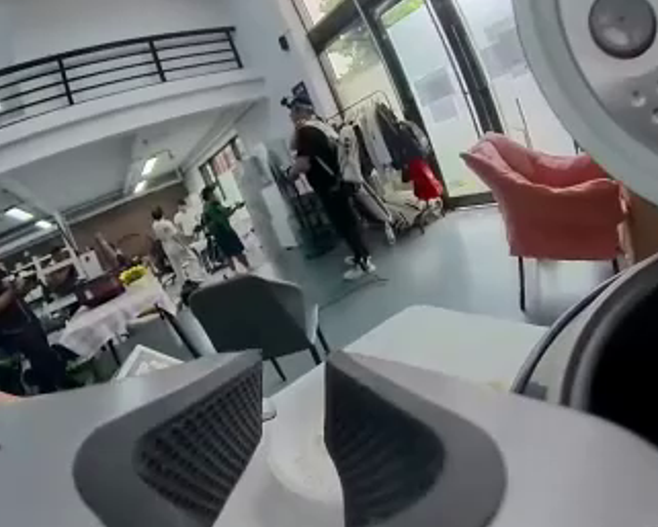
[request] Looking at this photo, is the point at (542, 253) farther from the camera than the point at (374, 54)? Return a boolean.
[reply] false
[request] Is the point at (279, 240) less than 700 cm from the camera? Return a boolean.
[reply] true
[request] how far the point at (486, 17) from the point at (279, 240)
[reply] The distance is about 408 cm.
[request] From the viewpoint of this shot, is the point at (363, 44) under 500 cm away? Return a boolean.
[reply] true
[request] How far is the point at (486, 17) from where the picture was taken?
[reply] The depth is 205 cm.
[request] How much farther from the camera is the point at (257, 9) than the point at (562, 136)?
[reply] Around 114 cm deeper.
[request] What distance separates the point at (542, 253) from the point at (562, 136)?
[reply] That's roughly 165 cm.
